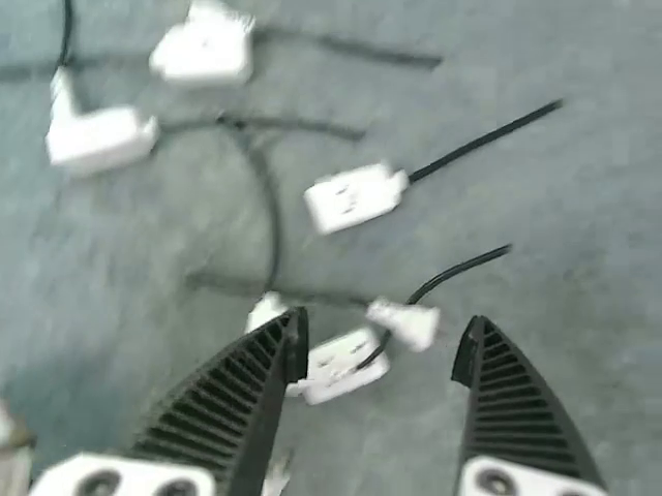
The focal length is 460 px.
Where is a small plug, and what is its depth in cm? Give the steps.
Location: (412, 324)
Endpoints: (369, 320), (436, 331)
Apparent size = √((436 − 369)² + (331 − 320)²) = 68 px
Actual size ≈ 4.3 cm
Distance from the camera = focal length × actual size / apparent size = 460 × 4.3 / 68 = 29.1 cm
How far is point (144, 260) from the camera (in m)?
0.285
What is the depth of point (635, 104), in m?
0.314
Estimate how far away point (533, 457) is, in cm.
8.0
